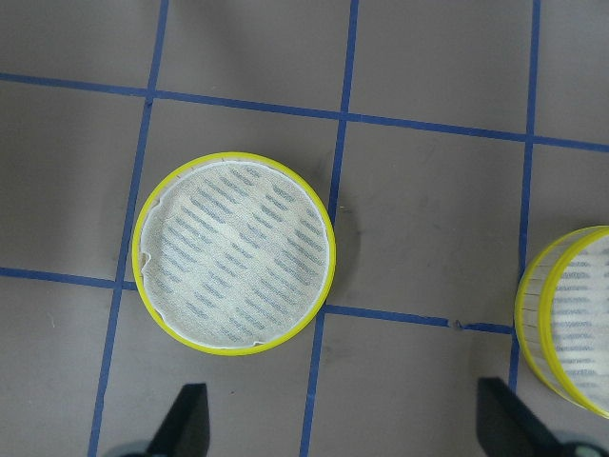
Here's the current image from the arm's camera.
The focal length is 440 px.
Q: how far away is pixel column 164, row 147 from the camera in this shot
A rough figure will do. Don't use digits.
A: five hundred thirty-nine millimetres
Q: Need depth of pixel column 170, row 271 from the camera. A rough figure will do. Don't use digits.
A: four hundred ninety-three millimetres
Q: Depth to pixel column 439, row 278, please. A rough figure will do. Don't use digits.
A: five hundred thirty-four millimetres
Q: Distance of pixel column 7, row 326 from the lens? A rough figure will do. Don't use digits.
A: five hundred eighteen millimetres
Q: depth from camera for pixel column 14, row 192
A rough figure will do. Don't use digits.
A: five hundred thirty-two millimetres
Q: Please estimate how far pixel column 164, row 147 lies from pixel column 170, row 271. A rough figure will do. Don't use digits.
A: one hundred fifty-seven millimetres
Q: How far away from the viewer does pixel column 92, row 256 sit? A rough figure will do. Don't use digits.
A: five hundred twenty-six millimetres
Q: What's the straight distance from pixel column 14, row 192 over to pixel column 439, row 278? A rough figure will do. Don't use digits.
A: five hundred twenty-six millimetres
